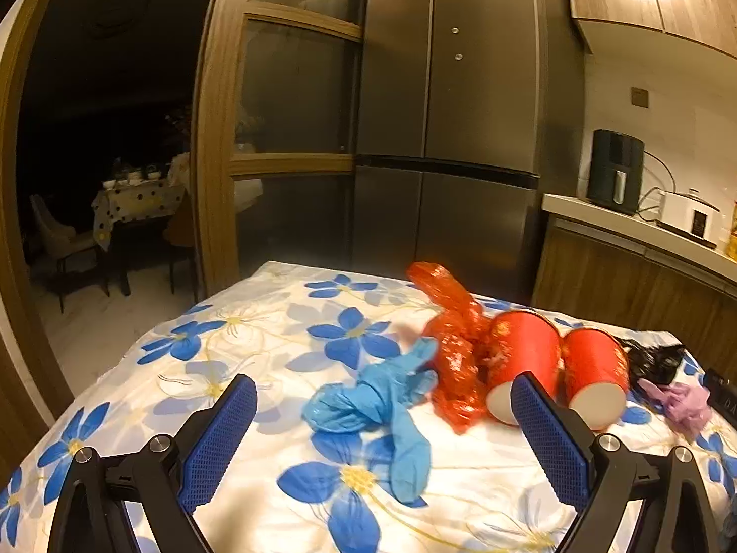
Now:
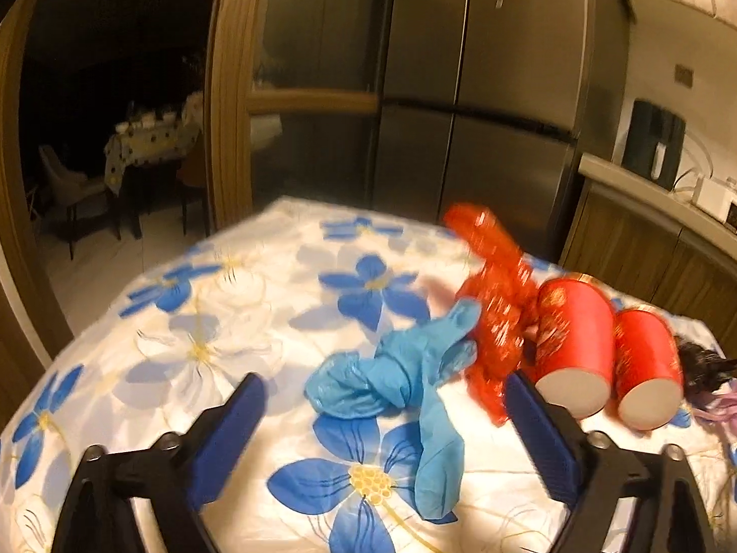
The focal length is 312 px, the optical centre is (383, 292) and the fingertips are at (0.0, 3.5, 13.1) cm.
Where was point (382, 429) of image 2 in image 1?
[365, 439]
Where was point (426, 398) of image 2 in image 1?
[396, 412]
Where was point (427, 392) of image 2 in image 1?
[396, 408]
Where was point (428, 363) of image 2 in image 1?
[395, 386]
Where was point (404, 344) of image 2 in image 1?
[376, 374]
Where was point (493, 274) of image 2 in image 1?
[447, 316]
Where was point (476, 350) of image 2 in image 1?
[437, 377]
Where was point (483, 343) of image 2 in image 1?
[442, 372]
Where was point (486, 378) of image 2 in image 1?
[447, 398]
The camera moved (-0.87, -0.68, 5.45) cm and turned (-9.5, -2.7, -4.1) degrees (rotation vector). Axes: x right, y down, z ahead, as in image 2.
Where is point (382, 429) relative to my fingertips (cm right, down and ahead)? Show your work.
In image 1: (365, 439)
Lens distortion: too large to triangulate
Estimated depth ≈ 15.6 cm
Right of the camera ≈ 0.0 cm
Down from the camera ≈ 7.3 cm
Offset = (right, down, depth) - fingertips = (0.0, 7.3, 15.6) - (0.0, 3.5, 13.1) = (0.0, 3.8, 2.5) cm
Between the fingers? no
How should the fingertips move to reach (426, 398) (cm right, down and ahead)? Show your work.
In image 1: (396, 412)
Lens distortion: too large to triangulate
Estimated depth ≈ 15.0 cm
Right of the camera ≈ 2.2 cm
Down from the camera ≈ 5.3 cm
Offset = (right, down, depth) - fingertips = (2.2, 5.3, 15.0) - (0.0, 3.5, 13.1) = (2.2, 1.8, 1.9) cm
Between the fingers? no
